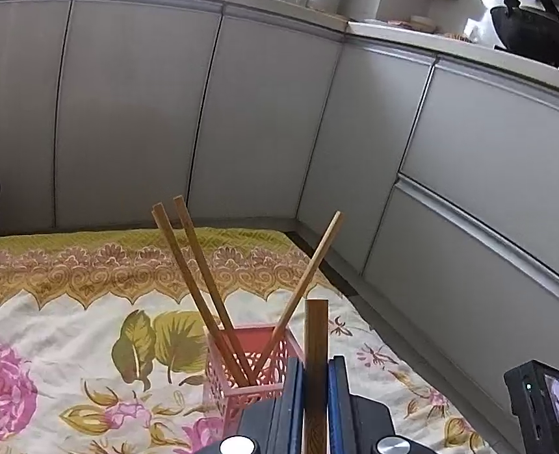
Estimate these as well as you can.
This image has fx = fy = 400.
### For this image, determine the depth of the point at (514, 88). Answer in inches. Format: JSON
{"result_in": 27.4}

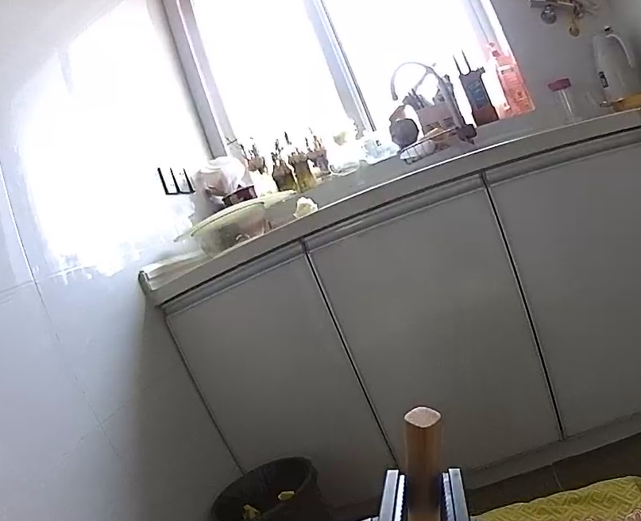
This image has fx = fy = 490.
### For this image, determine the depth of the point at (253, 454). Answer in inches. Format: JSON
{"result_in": 46.3}

